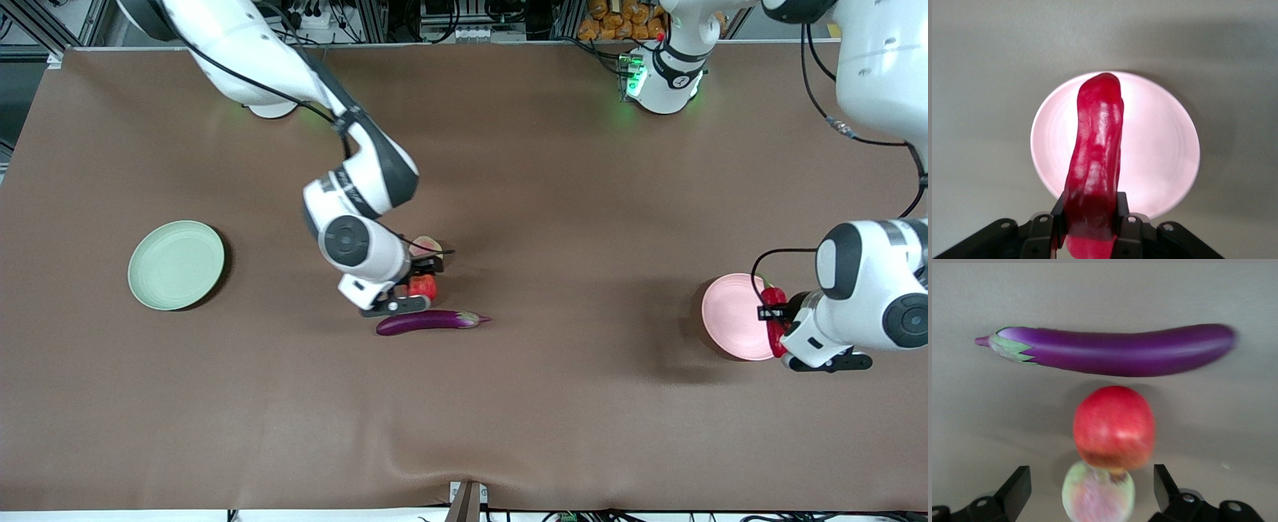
How far back from the lens is the eggplant at column 1110, row 352 (cm)? -> 19.1
Checking: how far is the pomegranate at column 1115, row 426 from my camera right now (cm)? -> 17.1
What's the distance to the yellow-green fruit at column 1098, row 492 from the camera position (cm)? -> 20.3
20 centimetres — is the spot at column 997, row 433 closer than that to the camera? Return a boolean. -> False
Pick the nearer of the spot at column 1239, row 485 and the spot at column 1242, row 350. -> spot at column 1242, row 350
Is the spot at column 1179, row 347 farther from the camera than the spot at column 1174, row 413? Return a boolean. -> False
